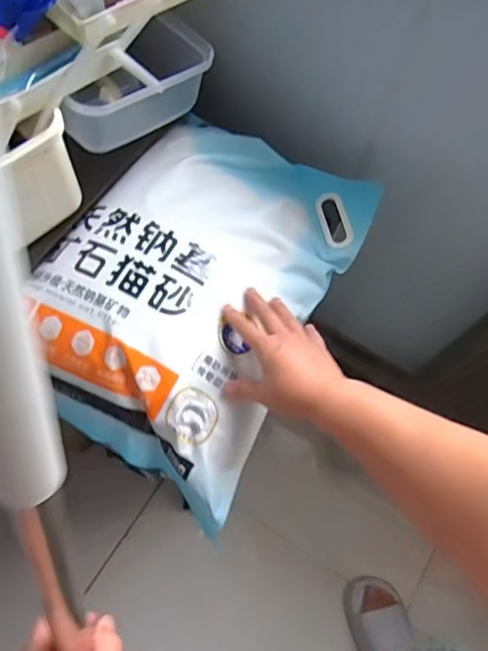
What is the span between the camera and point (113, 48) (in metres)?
0.487

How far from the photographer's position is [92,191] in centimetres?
60.4

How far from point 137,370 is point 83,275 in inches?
4.70

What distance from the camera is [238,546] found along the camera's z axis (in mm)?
1396

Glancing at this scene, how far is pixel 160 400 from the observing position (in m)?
0.515

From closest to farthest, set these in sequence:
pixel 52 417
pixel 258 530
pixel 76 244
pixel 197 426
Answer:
1. pixel 52 417
2. pixel 197 426
3. pixel 76 244
4. pixel 258 530

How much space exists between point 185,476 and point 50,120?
0.361 meters

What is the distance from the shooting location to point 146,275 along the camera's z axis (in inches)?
21.53

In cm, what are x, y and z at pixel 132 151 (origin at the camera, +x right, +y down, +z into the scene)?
(-13.6, -21.3, 63.6)

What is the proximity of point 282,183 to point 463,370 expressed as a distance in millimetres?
418

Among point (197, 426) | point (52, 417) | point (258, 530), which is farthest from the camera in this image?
point (258, 530)

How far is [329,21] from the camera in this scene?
25.07 inches

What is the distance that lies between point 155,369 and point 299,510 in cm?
95.0

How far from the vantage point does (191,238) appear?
1.881ft

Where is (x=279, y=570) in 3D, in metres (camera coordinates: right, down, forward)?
(0.092, 0.636, 1.354)

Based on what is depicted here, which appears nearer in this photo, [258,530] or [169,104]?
[169,104]

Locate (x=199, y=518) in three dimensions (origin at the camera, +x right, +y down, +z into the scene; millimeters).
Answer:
(-44, 190, 515)

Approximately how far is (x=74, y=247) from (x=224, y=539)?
107.4 cm

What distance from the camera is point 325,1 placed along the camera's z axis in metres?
0.622

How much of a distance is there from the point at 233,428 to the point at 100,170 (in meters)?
0.331

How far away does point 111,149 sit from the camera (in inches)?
23.03

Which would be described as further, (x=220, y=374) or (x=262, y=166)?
(x=262, y=166)

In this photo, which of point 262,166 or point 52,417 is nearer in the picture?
point 52,417
